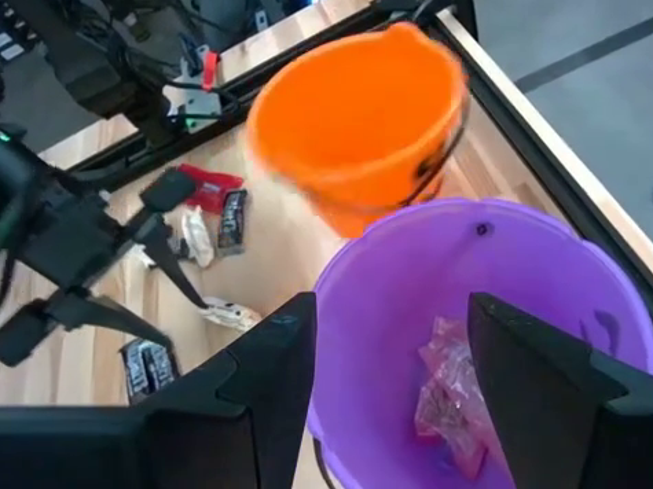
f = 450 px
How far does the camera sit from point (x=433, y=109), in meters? 0.399 m
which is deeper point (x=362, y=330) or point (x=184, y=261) Point (x=184, y=261)
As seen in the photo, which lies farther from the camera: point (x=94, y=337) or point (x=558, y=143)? Point (x=94, y=337)
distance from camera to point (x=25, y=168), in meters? 0.329 m
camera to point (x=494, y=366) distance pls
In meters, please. 0.089 m
